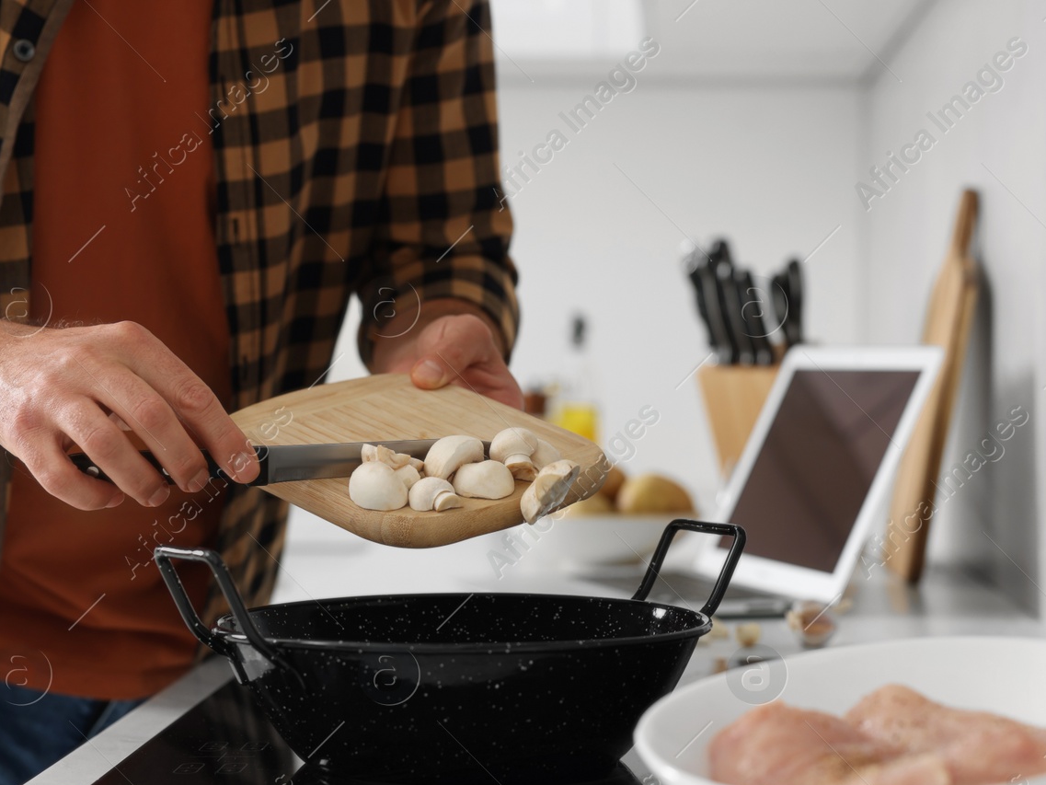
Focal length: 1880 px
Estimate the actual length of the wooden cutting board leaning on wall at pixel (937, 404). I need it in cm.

37.2 cm.

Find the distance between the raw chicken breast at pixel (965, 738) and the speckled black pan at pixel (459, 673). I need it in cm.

26.0 cm.

